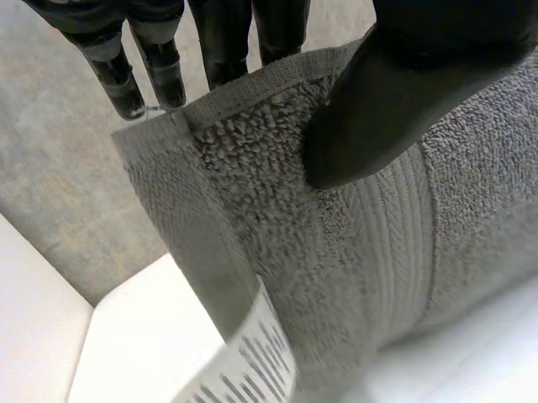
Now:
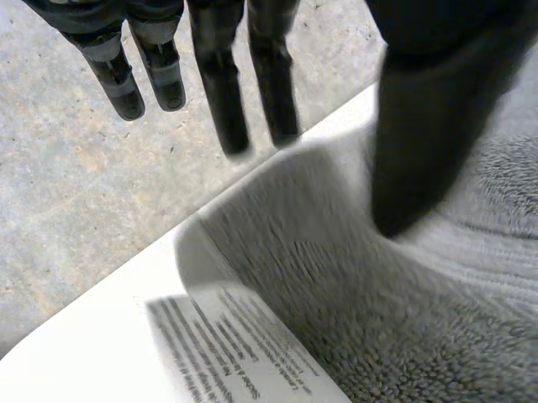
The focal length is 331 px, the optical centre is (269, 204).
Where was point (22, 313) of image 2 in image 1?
[107, 276]
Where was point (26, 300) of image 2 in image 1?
[110, 267]
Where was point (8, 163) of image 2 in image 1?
[103, 175]
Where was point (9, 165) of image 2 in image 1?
[104, 177]
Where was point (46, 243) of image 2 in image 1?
[125, 230]
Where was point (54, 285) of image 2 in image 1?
[128, 258]
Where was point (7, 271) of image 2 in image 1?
[100, 247]
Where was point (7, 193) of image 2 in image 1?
[101, 195]
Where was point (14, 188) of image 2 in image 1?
[106, 192]
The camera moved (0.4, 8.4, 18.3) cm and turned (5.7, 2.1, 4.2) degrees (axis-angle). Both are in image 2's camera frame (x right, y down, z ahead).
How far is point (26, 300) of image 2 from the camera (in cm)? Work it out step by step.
In image 1: (110, 267)
Lens distortion: small
With the camera's turn undone = (110, 267) rotated by (-5.7, -2.1, -4.2) degrees = (97, 316)
Parallax in x = 97 - 26 = 71 px
Pixels from centre = 97 - 269 = -172 px
Depth = (focal length × move right - pixels from centre × move ahead) / parallax = (331 × 0.4 - (-172) × 18.3) / 71 = (132.4 - (-3147.6)) / 71 = 3280 / 71 = 46.2 cm
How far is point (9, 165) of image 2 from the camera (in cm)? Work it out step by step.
In image 1: (104, 177)
Lens distortion: small
With the camera's turn undone = (104, 177) rotated by (-5.7, -2.1, -4.2) degrees = (88, 223)
Parallax in x = 88 - 9 = 79 px
Pixels from centre = 88 - 269 = -181 px
Depth = (focal length × move right - pixels from centre × move ahead) / parallax = (331 × 0.4 - (-181) × 18.3) / 79 = (132.4 - (-3312.3)) / 79 = 3444.7 / 79 = 43.6 cm
